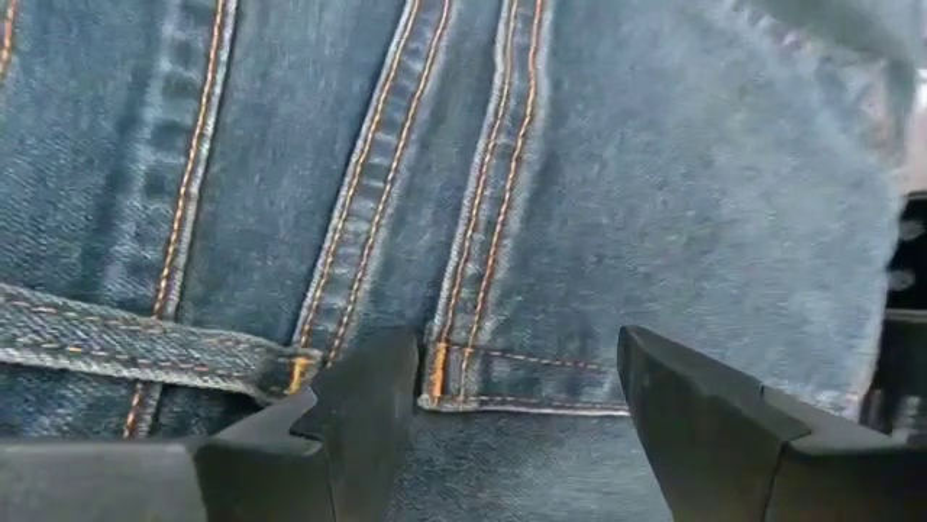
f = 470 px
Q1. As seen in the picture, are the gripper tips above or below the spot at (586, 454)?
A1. above

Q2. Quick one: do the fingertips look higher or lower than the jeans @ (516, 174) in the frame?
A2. lower

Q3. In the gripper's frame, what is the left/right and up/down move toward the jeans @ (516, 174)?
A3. 0.4 cm to the right, 3.4 cm up

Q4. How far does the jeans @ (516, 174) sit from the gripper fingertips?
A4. approx. 5.2 cm

